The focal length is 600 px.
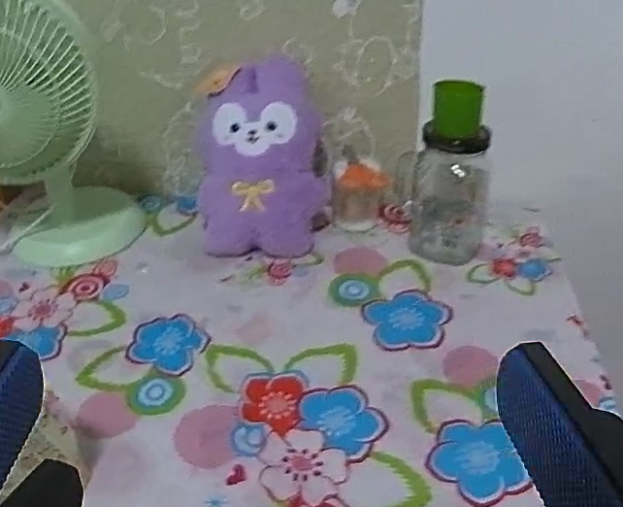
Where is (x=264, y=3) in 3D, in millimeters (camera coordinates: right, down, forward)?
(-52, -287, 646)

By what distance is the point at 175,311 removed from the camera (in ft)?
1.874

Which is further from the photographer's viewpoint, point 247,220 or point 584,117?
point 584,117

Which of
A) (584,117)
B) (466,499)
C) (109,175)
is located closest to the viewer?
(466,499)

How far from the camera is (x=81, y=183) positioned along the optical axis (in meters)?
0.789

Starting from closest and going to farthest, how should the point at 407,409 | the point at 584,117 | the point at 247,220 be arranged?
the point at 407,409
the point at 247,220
the point at 584,117

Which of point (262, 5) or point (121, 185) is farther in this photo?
point (121, 185)

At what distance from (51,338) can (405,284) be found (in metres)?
0.353

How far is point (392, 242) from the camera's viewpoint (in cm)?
67.6

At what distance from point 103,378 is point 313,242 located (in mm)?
289

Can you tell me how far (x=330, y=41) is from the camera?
66.4 cm

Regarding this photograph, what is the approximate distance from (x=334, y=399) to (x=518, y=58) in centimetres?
45.1

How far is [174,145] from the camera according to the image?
2.459ft

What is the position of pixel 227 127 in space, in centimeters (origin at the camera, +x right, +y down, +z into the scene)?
(-9.1, -13.6, 63.6)

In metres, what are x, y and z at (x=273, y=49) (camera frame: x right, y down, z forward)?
(-0.044, -0.239, 0.673)

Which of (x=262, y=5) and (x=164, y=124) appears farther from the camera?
(x=164, y=124)

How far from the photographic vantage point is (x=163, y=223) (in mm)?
716

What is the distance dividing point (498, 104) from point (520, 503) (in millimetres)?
477

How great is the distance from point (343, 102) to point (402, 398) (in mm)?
379

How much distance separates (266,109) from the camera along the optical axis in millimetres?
639

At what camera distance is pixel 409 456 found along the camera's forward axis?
42.0cm

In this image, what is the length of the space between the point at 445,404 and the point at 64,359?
33.2 cm

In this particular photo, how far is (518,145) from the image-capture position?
710mm
